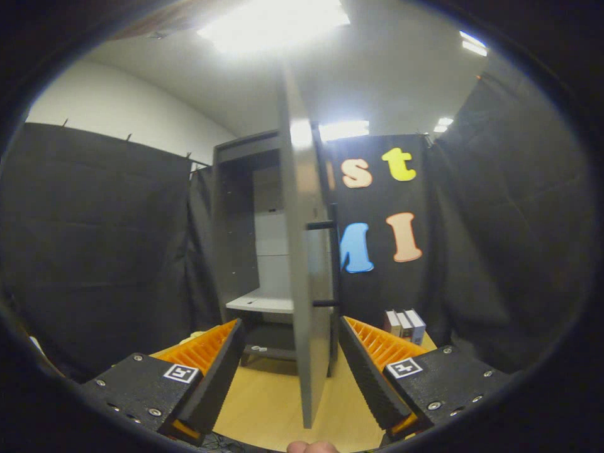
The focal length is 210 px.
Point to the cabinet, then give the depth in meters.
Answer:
[237,208], 0.769 meters

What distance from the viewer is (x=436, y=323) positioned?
0.84 metres

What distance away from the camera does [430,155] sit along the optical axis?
1.10 metres

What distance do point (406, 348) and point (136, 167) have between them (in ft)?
4.66

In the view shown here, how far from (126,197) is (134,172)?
0.20m

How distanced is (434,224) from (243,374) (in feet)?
4.03

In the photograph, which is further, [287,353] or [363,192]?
[363,192]

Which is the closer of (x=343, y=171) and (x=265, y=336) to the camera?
(x=265, y=336)

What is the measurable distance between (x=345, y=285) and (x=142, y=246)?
1155 mm

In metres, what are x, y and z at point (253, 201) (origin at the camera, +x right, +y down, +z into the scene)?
(-0.217, -0.132, 0.898)

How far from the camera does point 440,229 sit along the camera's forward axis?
966 mm

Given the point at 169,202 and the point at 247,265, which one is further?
the point at 169,202

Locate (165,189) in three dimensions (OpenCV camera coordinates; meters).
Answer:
(-0.883, -0.286, 1.110)

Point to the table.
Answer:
(275, 402)

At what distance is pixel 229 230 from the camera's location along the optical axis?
0.70 m

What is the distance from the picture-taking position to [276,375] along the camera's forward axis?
541mm

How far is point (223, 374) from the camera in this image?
7.6 centimetres

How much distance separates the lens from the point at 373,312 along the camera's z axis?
0.96 metres

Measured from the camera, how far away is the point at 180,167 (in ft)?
4.09
